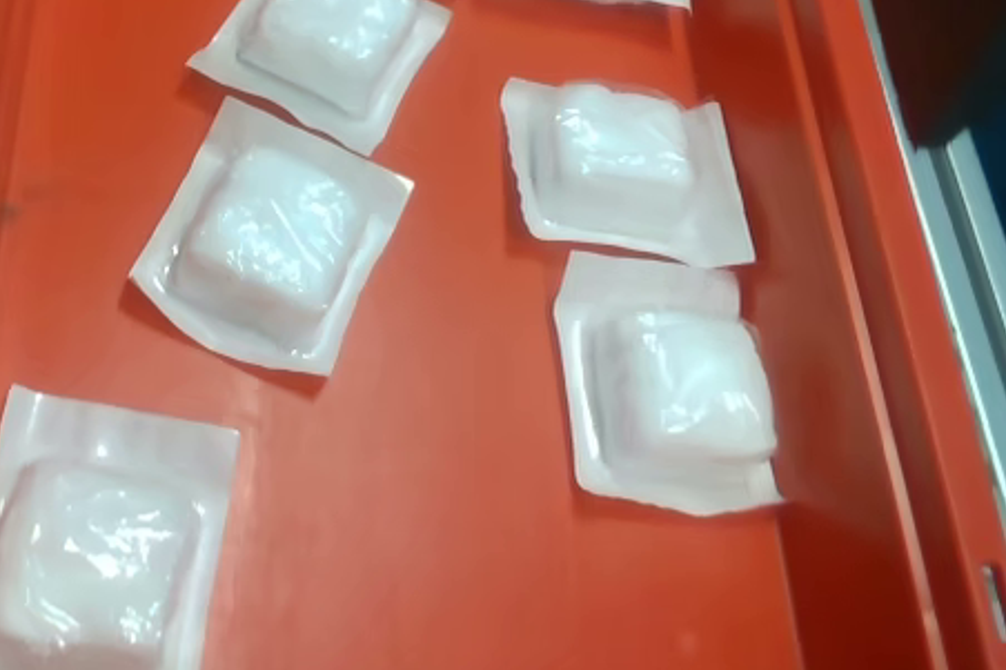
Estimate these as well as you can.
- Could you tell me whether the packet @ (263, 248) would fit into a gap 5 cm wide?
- nope
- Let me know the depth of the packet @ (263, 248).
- 41.8 cm
